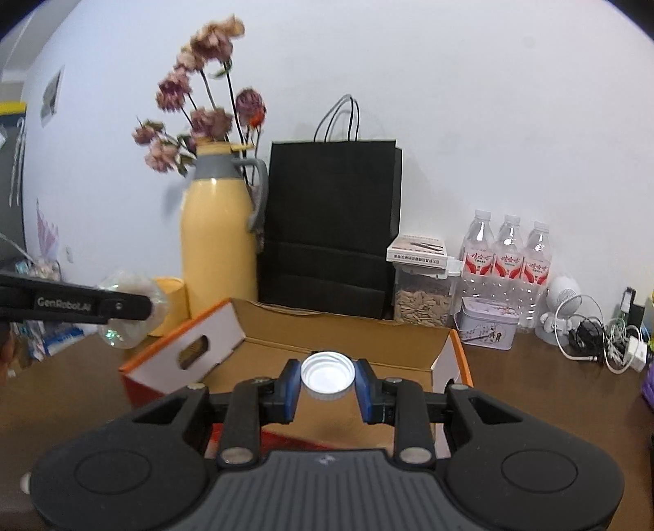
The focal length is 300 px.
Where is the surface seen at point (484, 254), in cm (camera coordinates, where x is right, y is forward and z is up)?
(29.2, 50.7, 7.4)

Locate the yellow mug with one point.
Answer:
[171,302]

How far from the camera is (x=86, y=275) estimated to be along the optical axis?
1.14 meters

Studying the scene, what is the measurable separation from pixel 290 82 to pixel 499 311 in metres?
0.65

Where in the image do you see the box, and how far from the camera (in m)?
(327, 338), 0.422 m

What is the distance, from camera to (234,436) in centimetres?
6.5

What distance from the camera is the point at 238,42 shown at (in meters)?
0.57

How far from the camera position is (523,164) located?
18.26 inches

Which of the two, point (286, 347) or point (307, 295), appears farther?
point (307, 295)

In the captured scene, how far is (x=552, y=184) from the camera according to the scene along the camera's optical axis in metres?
0.45

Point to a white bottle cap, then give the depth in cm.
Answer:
[328,375], 13.5 cm

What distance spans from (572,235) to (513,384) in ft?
1.16

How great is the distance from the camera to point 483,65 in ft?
1.38

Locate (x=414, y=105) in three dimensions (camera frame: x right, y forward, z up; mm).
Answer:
(176, 506, 380)

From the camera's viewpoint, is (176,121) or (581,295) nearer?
(581,295)

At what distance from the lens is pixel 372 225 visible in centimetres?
50.3

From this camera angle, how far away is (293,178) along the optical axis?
543 millimetres

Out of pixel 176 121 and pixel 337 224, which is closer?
pixel 337 224

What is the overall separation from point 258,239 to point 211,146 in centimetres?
22.0

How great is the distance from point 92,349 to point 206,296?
22.6 centimetres
